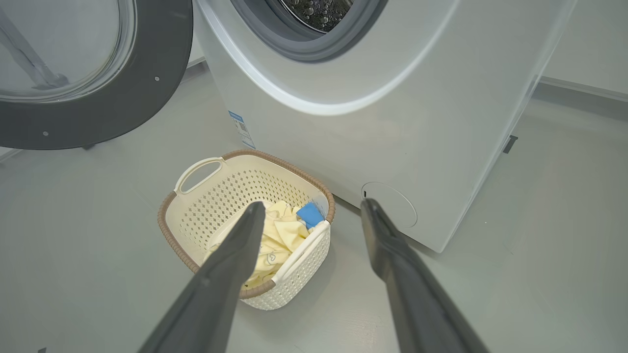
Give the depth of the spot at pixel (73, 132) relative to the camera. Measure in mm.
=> 403 millimeters
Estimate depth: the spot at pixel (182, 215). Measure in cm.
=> 46.3 centimeters
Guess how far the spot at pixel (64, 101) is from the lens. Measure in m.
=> 0.369 meters
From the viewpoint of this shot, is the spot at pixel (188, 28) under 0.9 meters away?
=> Yes
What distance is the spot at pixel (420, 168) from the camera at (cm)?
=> 33.0 centimeters
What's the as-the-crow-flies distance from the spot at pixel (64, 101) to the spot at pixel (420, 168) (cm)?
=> 55.3 centimeters
